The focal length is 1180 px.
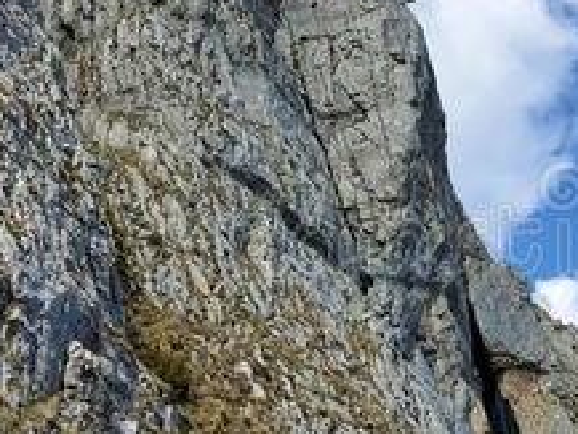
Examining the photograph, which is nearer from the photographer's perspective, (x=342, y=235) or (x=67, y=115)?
(x=67, y=115)

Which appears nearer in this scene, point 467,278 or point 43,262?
point 43,262

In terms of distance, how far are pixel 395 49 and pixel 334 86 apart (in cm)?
433

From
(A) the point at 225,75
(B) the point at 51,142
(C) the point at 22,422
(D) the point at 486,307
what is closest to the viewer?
(C) the point at 22,422

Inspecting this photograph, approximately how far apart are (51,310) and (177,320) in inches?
340

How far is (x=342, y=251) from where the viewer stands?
5424 centimetres

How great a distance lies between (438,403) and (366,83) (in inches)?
700

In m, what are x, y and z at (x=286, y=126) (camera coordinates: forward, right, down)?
(55.85, -0.08, -4.27)

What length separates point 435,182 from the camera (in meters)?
64.1

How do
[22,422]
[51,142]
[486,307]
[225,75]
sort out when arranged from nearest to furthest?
[22,422]
[51,142]
[225,75]
[486,307]

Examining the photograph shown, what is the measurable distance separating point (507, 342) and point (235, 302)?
2667cm

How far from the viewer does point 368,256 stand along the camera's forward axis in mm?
56037

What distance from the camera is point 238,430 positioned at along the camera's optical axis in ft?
126

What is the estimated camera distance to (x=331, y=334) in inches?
1905

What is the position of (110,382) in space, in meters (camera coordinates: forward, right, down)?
(33.91, -4.95, 4.64)

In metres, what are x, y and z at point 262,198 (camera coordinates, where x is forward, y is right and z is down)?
(50.54, -1.08, -0.79)

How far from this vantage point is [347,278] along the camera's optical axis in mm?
53282

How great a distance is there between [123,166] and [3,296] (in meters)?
14.2

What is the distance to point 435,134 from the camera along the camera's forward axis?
65.8m

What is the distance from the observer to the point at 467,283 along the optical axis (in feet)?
221

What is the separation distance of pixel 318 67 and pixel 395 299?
1398cm

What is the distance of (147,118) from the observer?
48815mm

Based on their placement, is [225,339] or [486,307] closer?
[225,339]
